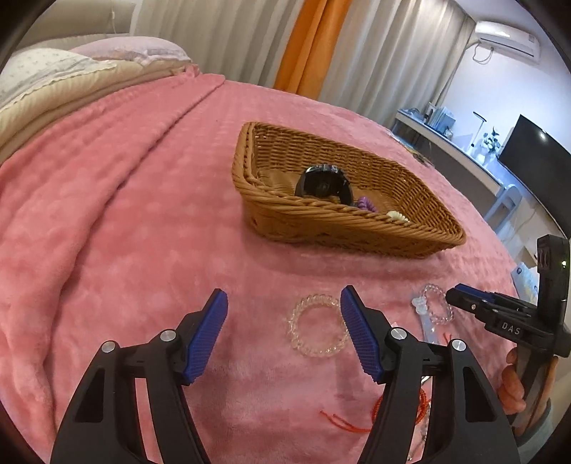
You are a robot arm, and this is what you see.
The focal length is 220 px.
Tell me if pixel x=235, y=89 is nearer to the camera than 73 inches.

yes

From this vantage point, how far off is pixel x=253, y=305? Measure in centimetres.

14.6

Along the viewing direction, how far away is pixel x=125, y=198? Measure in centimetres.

17.6

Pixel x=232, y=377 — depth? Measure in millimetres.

106

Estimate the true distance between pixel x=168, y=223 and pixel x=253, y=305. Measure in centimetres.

10.4

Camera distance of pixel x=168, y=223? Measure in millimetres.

173

